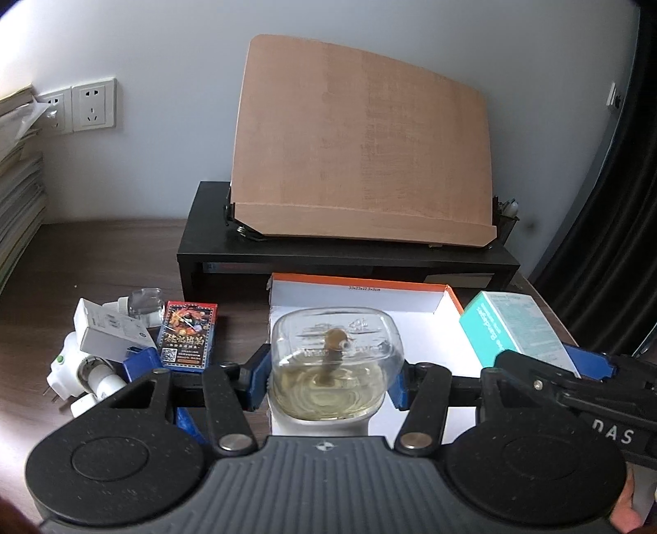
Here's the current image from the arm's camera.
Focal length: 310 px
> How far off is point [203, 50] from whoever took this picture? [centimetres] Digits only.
31.8
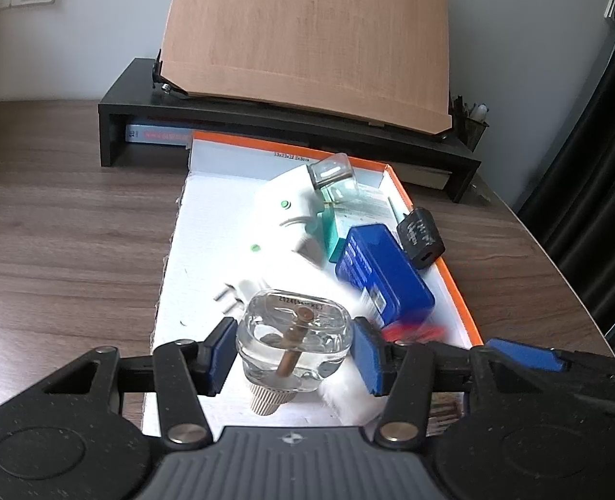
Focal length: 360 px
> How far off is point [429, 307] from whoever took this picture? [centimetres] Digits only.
23.9
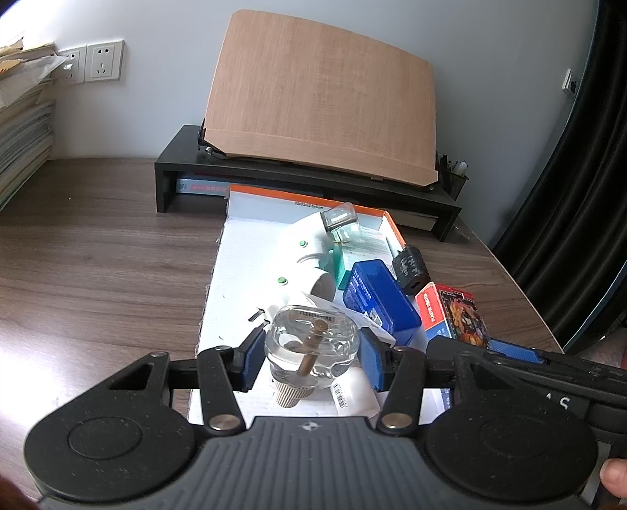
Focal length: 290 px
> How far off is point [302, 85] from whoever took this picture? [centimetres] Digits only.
38.1
